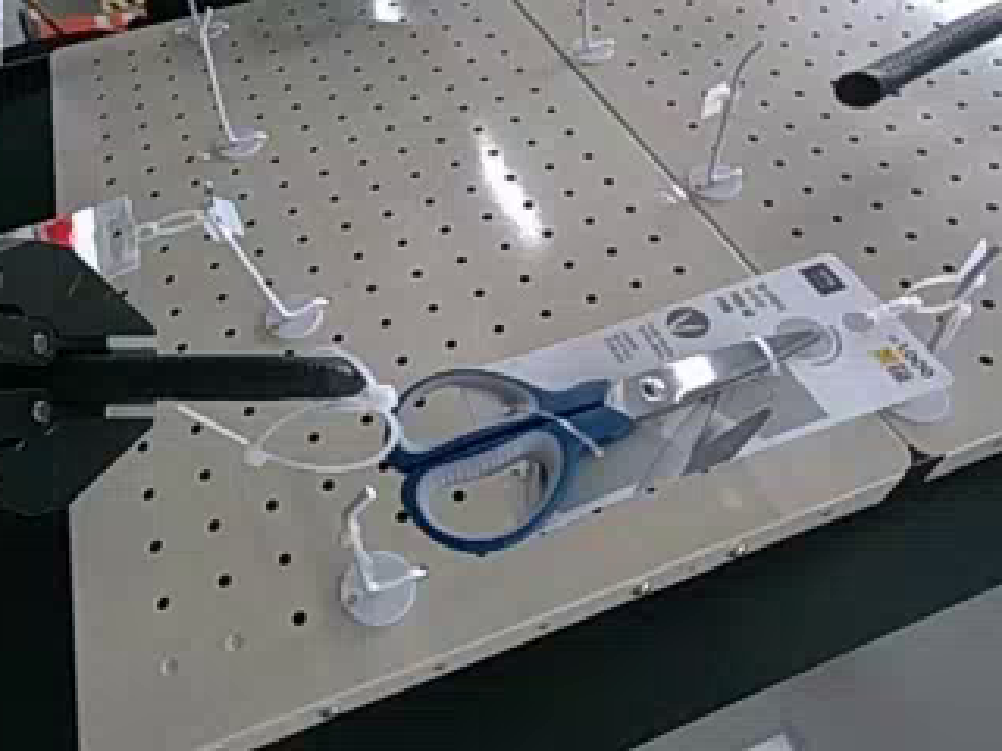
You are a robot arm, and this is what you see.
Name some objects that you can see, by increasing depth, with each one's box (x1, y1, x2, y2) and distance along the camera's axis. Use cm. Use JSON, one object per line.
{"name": "blue scissors", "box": [388, 332, 820, 554], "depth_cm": 24.3}
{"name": "scissors packaging card", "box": [488, 257, 952, 532], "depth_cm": 25.6}
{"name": "white hook", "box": [341, 485, 429, 626], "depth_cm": 30.0}
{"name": "white hook", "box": [204, 185, 329, 341], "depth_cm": 39.7}
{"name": "white hook", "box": [689, 41, 764, 200], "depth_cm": 43.6}
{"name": "white hook", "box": [191, 3, 269, 160], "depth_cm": 49.5}
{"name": "white hook", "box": [573, 0, 617, 66], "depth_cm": 53.3}

